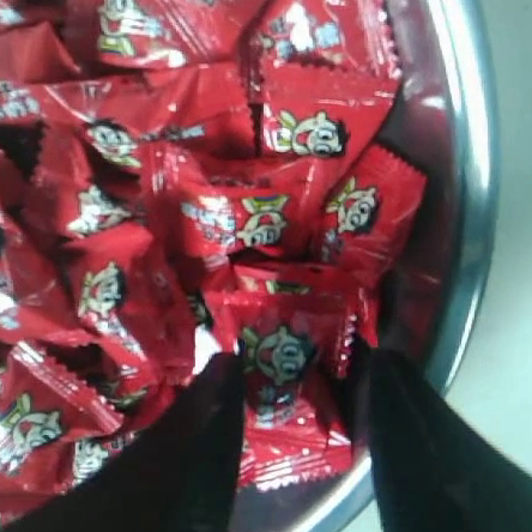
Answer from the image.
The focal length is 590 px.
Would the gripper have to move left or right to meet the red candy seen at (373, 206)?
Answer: Right
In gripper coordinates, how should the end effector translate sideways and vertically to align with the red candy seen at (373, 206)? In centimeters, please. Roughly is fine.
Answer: Right: 1 centimeter, then up: 3 centimeters
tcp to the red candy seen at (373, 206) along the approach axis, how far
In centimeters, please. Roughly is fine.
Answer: 3 centimeters
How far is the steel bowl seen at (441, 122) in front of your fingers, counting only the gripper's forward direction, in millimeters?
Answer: 16 millimeters
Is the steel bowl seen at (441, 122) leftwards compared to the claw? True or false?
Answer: False
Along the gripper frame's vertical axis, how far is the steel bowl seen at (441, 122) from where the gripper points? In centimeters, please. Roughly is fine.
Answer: Up: 5 centimeters
